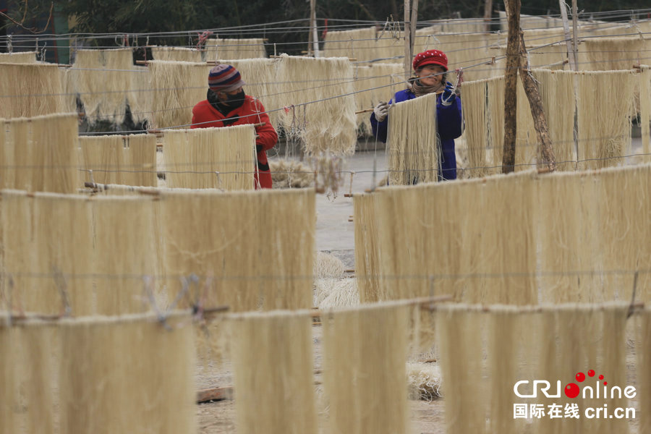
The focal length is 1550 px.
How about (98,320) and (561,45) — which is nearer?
(98,320)

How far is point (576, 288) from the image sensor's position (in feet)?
26.2

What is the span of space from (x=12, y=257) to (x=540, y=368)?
2.46 m

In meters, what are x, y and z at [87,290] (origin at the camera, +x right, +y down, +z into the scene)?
(-1.08, 0.34, 7.07)

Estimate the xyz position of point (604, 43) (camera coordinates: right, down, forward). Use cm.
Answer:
(435, -271, 2414)

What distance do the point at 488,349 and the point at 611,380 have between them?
507mm

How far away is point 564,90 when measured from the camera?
12586mm

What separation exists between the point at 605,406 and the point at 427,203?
1.58 m

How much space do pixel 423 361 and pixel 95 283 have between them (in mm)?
3678

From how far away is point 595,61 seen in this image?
2405 cm

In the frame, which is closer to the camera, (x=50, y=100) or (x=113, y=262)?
(x=113, y=262)

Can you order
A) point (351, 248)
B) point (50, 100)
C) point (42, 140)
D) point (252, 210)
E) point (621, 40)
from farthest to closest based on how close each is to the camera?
point (621, 40)
point (351, 248)
point (50, 100)
point (42, 140)
point (252, 210)

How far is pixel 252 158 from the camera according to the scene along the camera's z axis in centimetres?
1089

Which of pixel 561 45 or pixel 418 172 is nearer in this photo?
pixel 418 172

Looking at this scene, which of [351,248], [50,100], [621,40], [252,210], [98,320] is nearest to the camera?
[98,320]

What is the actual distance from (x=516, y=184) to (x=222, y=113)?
4326 mm

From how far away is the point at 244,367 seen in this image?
575 cm

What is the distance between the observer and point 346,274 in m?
15.0

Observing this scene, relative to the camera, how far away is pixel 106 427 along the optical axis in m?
5.61

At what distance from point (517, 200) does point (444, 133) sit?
132 inches

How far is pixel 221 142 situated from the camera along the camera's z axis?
421 inches

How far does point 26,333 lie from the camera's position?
561 centimetres

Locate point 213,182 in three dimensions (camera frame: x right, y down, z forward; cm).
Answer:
(-78, -24, 1077)
